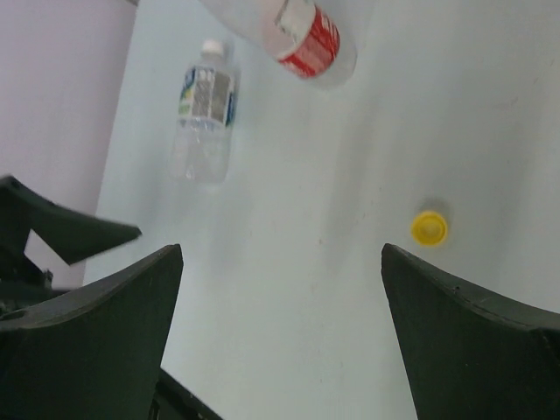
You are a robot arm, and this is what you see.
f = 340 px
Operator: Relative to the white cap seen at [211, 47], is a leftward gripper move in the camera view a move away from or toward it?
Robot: Toward
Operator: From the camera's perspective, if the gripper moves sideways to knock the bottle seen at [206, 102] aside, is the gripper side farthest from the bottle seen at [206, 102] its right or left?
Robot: Right
